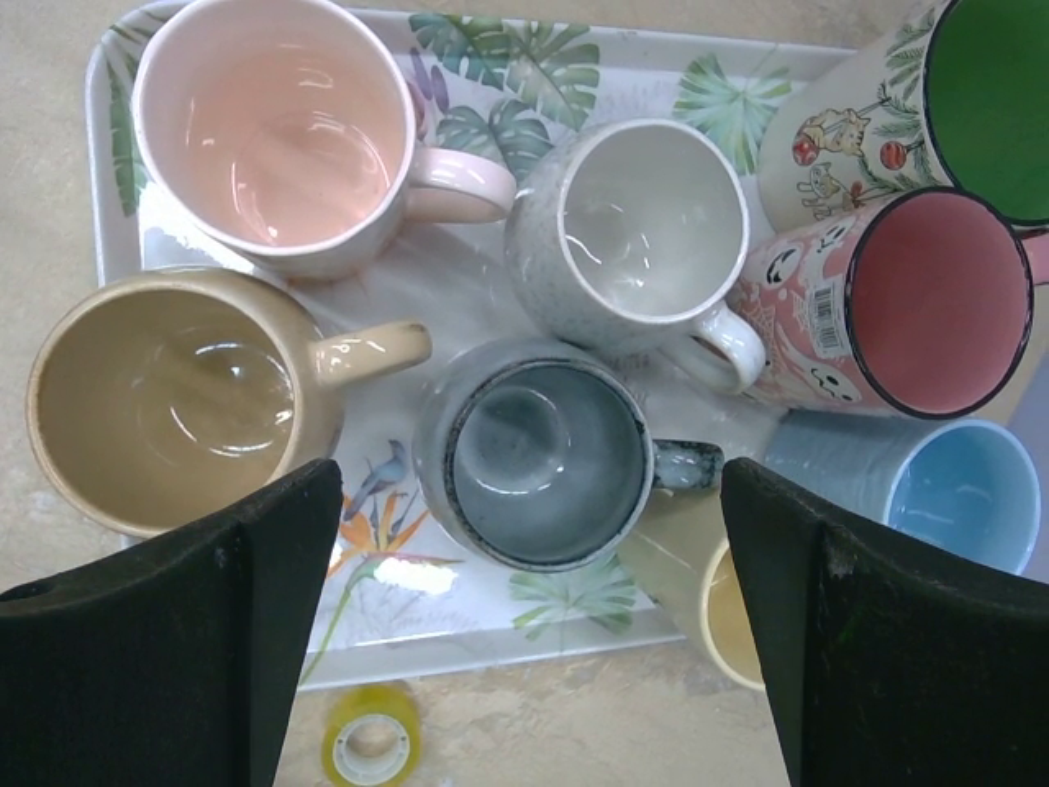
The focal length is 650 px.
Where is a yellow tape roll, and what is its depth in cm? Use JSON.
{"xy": [369, 705], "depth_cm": 31.1}
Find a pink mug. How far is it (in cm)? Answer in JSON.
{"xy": [890, 307], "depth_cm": 29.8}
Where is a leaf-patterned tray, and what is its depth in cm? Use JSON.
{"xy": [504, 89], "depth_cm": 31.2}
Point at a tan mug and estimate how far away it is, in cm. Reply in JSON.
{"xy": [187, 386], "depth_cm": 26.8}
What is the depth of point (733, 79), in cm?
34.0
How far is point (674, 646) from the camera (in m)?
0.359
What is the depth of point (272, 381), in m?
0.284
